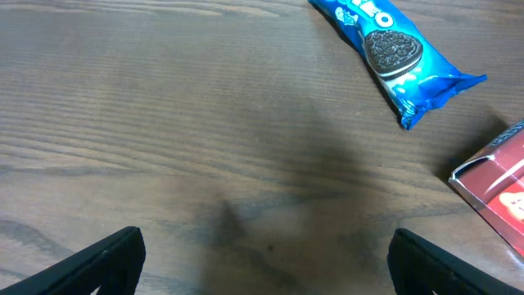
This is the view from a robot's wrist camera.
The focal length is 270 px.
Would the jaws have to travel up or down in the wrist-cam image to be aimed directly at the blue Oreo wrapper at <421, 80>?
1) up
2) down
1
Distance of the red Meiji panda box at <486, 179> from the gripper fingertips?
1) 5.3 inches
2) 9.7 inches
3) 1.6 inches
4) 2.9 inches
1
In gripper-forward terms, how far away is the blue Oreo wrapper at <421, 80> from the tips?
1) 3.0 inches
2) 4.4 inches
3) 2.0 inches
4) 6.7 inches
2
For alignment with the blue Oreo wrapper at <421, 80>, what lateral step should the arm take?
1) right by 4.3 inches
2) left by 4.3 inches
1
